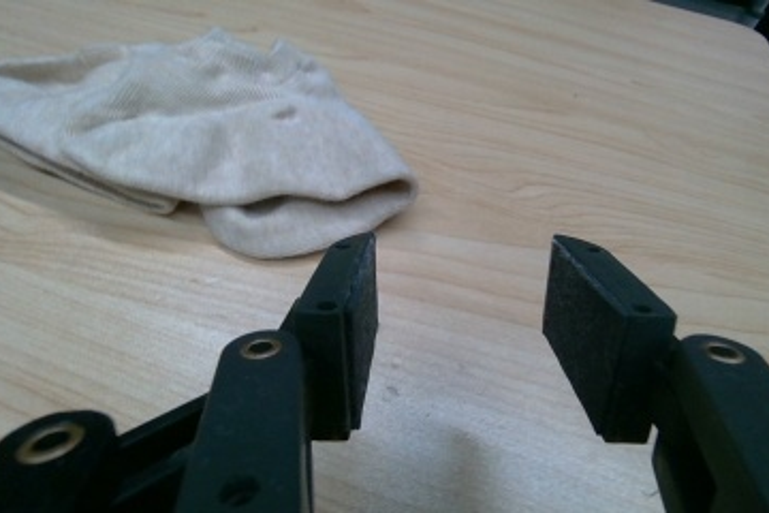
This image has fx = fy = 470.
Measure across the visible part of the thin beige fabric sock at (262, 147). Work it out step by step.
True span ≈ 15.0 cm
Endpoints: (49, 57), (405, 207)
Span in the image = √((405 − 49)² + (207 − 57)²) = 386 px
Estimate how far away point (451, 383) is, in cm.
13.4
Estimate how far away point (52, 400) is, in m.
0.115
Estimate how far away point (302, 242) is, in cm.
15.7
